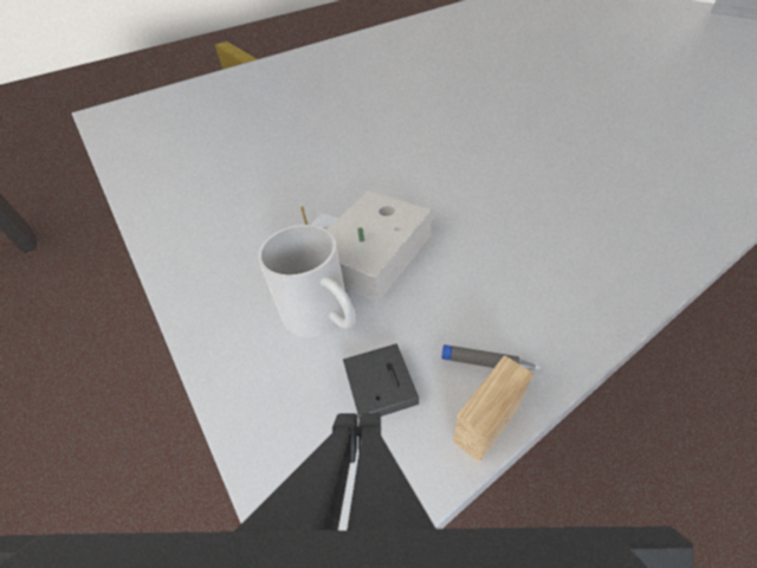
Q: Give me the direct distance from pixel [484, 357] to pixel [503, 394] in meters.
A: 0.070 metres
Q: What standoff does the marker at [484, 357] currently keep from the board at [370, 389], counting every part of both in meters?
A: 0.037 metres
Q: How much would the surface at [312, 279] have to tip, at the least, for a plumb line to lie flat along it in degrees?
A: 1°
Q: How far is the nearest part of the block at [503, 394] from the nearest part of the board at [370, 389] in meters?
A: 0.043 metres
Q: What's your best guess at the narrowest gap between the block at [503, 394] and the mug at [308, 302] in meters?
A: 0.129 metres
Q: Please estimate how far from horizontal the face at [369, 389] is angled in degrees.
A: 0°
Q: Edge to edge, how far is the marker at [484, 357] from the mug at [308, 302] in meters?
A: 0.089 metres
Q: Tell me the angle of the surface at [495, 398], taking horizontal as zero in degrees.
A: 0°
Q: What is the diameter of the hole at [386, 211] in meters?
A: 0.021 metres
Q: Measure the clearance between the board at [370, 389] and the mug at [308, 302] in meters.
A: 0.027 metres
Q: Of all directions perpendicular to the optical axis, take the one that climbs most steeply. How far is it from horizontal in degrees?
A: 43°
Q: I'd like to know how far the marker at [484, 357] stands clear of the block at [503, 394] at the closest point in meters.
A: 0.016 metres
